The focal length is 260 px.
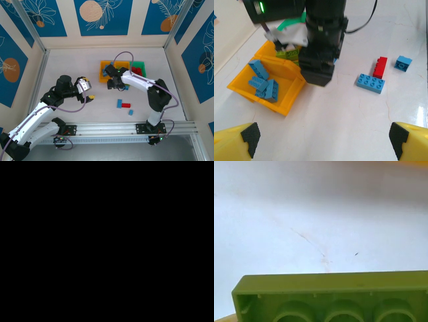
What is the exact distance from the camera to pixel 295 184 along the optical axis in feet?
0.502

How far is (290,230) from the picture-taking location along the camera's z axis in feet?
0.525

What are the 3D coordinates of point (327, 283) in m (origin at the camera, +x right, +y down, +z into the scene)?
(0.002, 0.013, 0.081)

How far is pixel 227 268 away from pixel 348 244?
0.261 ft

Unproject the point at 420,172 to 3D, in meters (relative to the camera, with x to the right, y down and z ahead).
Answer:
(0.056, -0.039, 0.141)

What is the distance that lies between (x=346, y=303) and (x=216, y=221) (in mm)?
115

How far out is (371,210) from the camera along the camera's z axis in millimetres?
151

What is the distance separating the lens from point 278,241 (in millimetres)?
163

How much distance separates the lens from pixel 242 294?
0.080 metres

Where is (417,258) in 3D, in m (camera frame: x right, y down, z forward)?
(0.059, 0.010, 0.154)

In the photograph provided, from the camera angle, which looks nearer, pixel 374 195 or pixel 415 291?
pixel 415 291

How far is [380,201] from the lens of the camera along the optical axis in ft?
0.487

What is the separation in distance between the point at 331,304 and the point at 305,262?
3.24 inches

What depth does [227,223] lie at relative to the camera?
16.4 cm

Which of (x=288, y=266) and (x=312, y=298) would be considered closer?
(x=312, y=298)

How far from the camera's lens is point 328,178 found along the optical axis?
0.490 ft

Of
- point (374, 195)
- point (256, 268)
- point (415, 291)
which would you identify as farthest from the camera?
point (256, 268)

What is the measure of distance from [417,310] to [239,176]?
124 millimetres

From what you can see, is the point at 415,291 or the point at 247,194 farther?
the point at 247,194

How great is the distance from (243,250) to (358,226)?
0.074 meters

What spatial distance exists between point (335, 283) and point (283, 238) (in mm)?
87

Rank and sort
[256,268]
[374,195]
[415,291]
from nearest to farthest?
1. [415,291]
2. [374,195]
3. [256,268]

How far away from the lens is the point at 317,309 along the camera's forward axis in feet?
0.278
